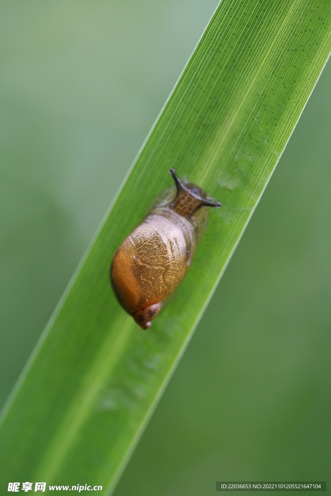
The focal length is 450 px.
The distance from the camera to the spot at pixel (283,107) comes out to four centimetres.
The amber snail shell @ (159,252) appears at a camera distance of four centimetres.
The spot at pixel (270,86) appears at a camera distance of four centimetres.
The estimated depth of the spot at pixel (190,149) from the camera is four centimetres.
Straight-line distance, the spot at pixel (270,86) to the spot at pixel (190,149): one centimetre.
